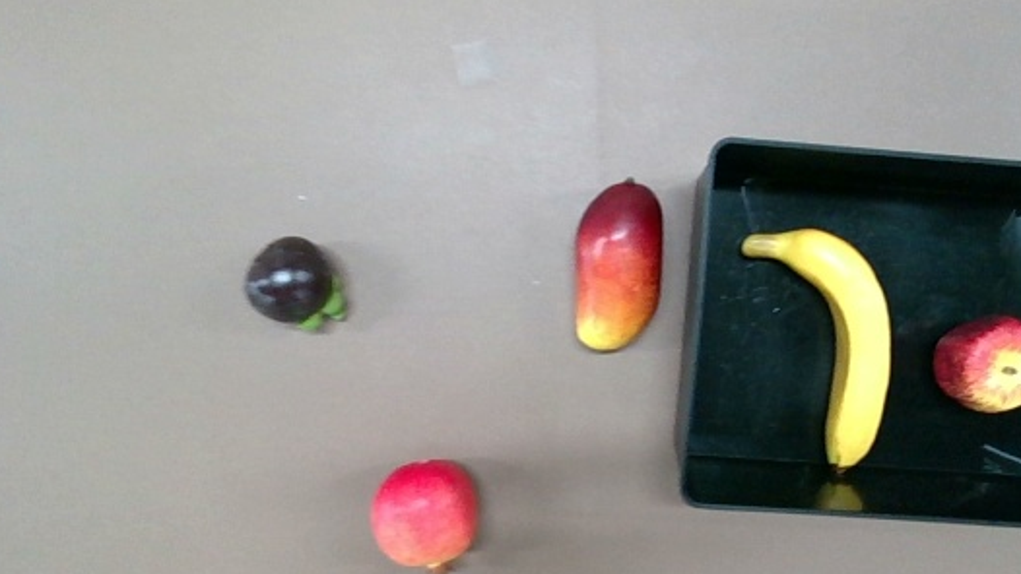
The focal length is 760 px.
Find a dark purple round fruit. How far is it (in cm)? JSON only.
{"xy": [290, 274], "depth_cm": 52.2}
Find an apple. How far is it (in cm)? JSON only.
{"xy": [994, 361], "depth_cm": 52.8}
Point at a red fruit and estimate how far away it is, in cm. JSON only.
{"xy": [424, 509], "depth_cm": 53.0}
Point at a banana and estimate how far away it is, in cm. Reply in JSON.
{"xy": [822, 256], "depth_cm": 53.7}
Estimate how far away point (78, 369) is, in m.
0.58
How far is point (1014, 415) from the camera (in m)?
0.59
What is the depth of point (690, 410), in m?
0.52
